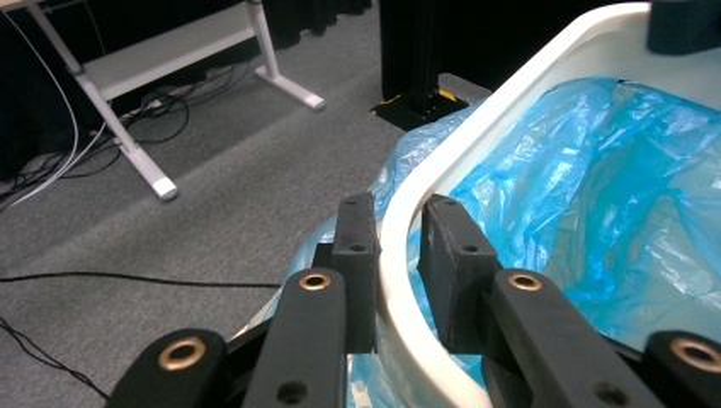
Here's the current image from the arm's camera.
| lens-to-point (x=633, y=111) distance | 7 in |
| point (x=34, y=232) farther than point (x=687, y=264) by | 46 in |
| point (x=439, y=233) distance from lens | 3 in |
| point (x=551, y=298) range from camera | 3 in |
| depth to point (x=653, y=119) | 6 in |
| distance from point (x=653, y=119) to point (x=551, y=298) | 6 in |
